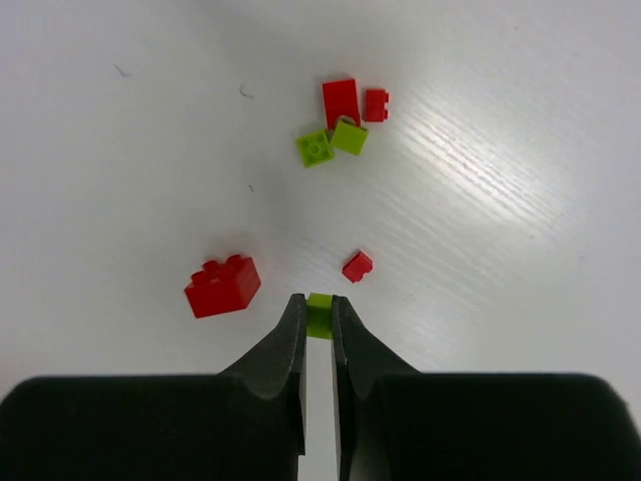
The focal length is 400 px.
### So how far away from us is point 414,168 in this picture?
About 0.210 m.

### In this picture, how far from the camera is point 158,337?
0.266 m.

### Find the real distance, not the image one, between point 414,168 and point 273,127.
Best guess: 0.078 m.

